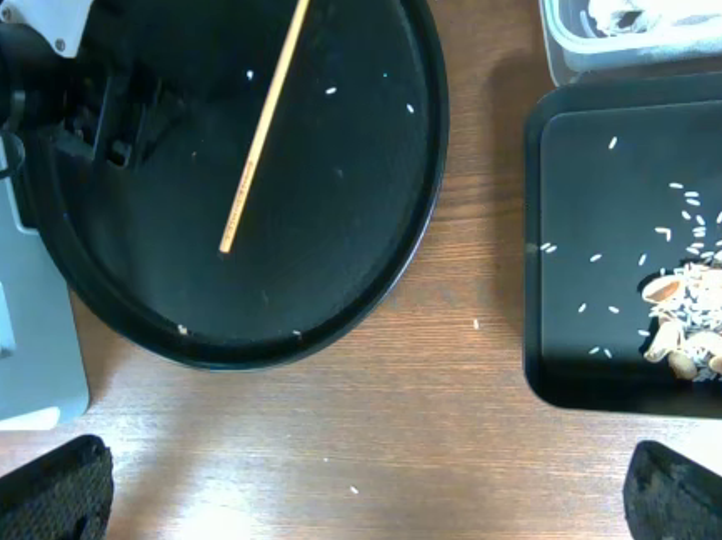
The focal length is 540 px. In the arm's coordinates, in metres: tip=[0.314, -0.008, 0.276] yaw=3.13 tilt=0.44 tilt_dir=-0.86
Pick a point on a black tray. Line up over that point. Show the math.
Black tray: pixel (601, 200)
Going straight down, the gripper lands at: (494, 278)
Gap right in the picture ≈ 0.065 m
Gap up in the picture ≈ 0.052 m
Picture right, in the arm's axes = (cos(yaw), sin(yaw)) = (cos(3.13), sin(3.13)) = (-1.000, 0.012)
Picture up, in the arm's axes = (-sin(yaw), cos(yaw)) = (-0.012, -1.000)
Move = gap right · picture right + gap up · picture up = 0.065 · (-1.000, 0.012) + 0.052 · (-0.012, -1.000) = (-0.066, -0.051) m
Target = tip + move = (0.314, -0.008) + (-0.066, -0.051) = (0.248, -0.059) m
Length of the move = √((-0.066)² + (-0.051)²) = 0.083 m
Lined up before the move (within 0.02 m)? 0.083 ≥ 0.02, so no
